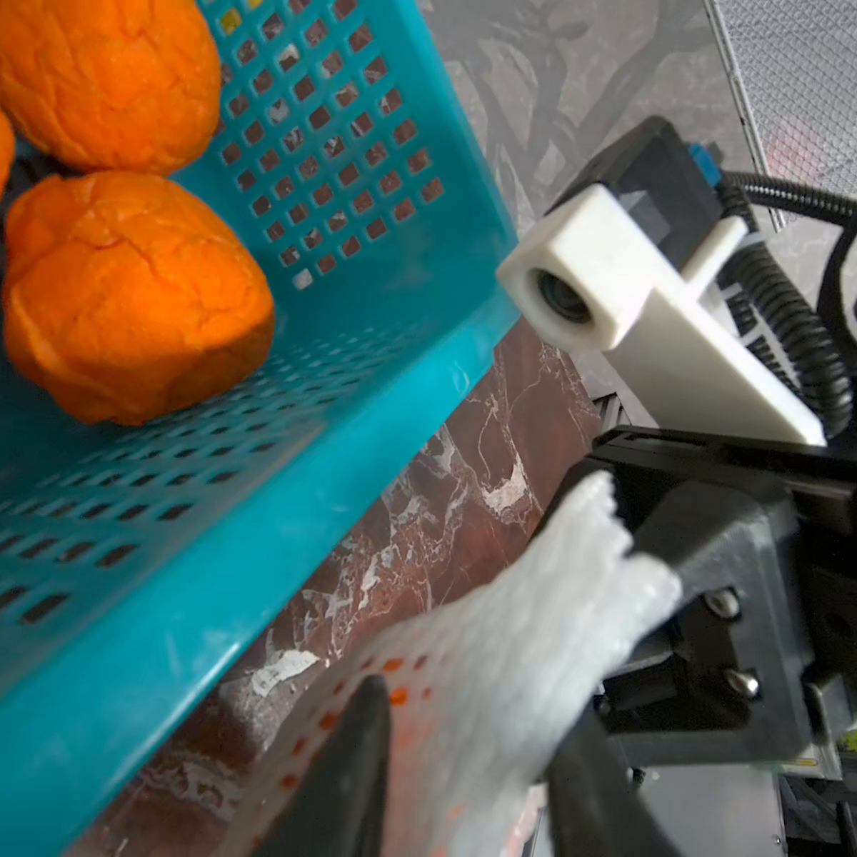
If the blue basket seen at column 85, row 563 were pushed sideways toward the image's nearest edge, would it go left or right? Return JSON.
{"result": "left"}
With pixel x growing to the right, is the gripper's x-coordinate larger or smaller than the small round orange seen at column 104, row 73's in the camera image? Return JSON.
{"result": "larger"}
